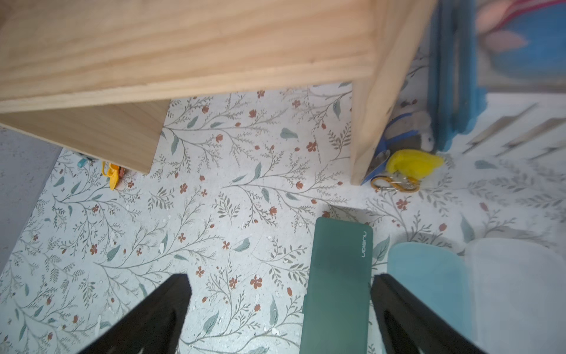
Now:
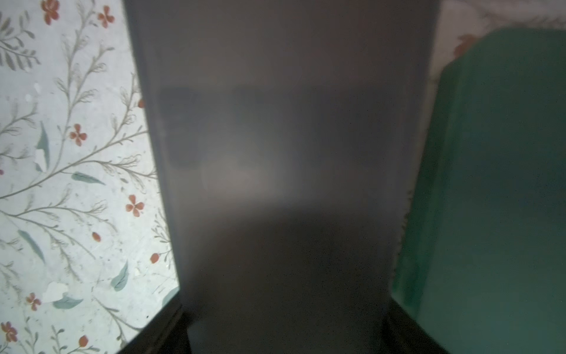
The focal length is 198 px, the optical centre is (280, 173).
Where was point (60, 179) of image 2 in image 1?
[168, 257]
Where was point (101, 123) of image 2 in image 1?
[193, 233]
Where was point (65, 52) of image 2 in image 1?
[185, 204]
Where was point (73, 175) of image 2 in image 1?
[175, 256]
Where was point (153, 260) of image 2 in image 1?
[203, 300]
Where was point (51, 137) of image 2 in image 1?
[169, 237]
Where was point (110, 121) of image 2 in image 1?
[197, 232]
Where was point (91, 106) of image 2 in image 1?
[190, 225]
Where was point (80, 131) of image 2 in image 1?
[183, 236]
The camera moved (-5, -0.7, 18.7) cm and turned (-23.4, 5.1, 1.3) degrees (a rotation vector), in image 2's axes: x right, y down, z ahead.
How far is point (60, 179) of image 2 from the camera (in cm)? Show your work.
Same point in image 1: (168, 257)
Lens distortion: small
With the camera's turn undone = (168, 257) rotated by (23.4, -5.1, -1.3) degrees = (155, 176)
Shift in x = 155 - 60 = 95 px
Pixels from centre = 155 - 280 = -125 px
Depth = (focal length * move right - pixels from centre * move ahead) / shift = (198 * (-5) - (-125) * 18.7) / 95 = (-990 - (-2337.5)) / 95 = 1347.5 / 95 = 14.2 cm
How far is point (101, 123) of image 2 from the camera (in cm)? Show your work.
Same point in image 1: (193, 233)
Lens distortion: small
With the camera's turn undone = (193, 233) rotated by (23.4, -5.1, -1.3) degrees = (175, 153)
Shift in x = 175 - 101 = 74 px
Pixels from centre = 175 - 280 = -105 px
Depth = (focal length * move right - pixels from centre * move ahead) / shift = (198 * (-5) - (-105) * 18.7) / 74 = (-990 - (-1963.5)) / 74 = 973.5 / 74 = 13.2 cm
